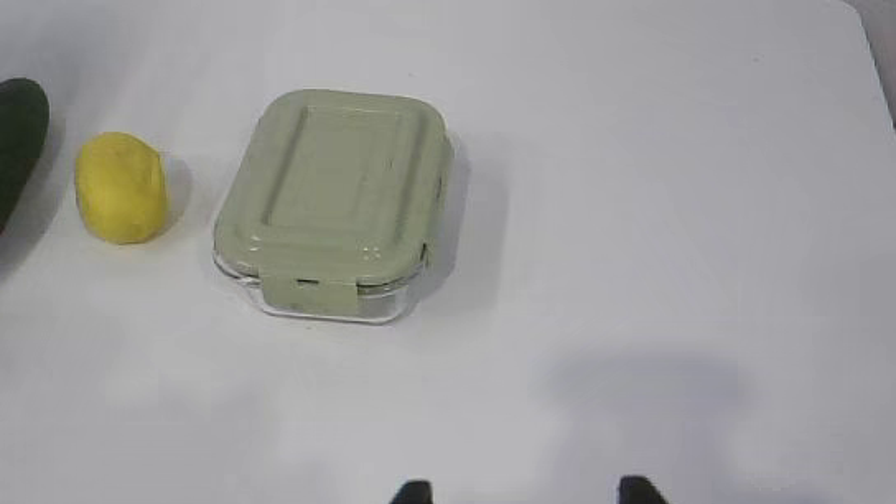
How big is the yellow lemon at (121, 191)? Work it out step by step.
True size ≈ 6.1 cm
Edge pixels: (121, 134), (121, 242)
Apparent size = 242 − 134 = 108 px
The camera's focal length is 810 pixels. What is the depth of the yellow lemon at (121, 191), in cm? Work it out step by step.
Depth = focal length × true size ÷ apparent size = 810 × 6.1 ÷ 108 = 45.8 cm
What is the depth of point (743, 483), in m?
0.392
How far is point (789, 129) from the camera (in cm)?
55.3
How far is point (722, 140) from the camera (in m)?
0.542
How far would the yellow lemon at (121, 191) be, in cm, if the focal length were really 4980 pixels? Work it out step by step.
Depth = focal length × true size ÷ apparent size = 4980 × 6.1 ÷ 108 = 281.3 cm
